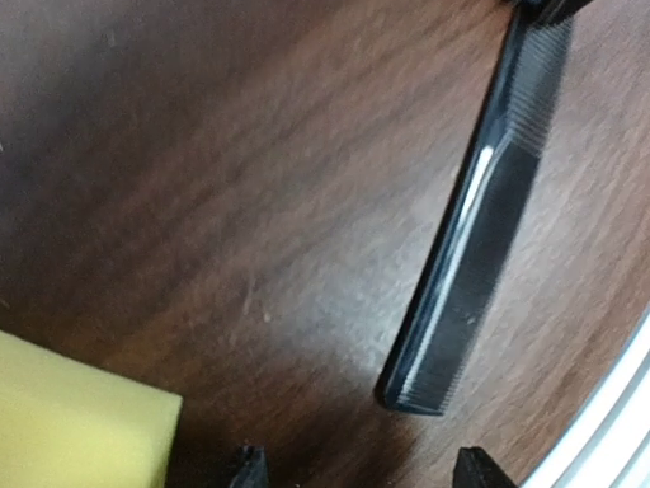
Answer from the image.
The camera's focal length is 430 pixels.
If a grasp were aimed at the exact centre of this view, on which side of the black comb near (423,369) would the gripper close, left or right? left
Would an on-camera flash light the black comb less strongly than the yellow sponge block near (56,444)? yes
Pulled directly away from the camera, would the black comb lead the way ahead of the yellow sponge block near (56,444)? yes
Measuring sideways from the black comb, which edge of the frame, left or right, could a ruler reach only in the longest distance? left
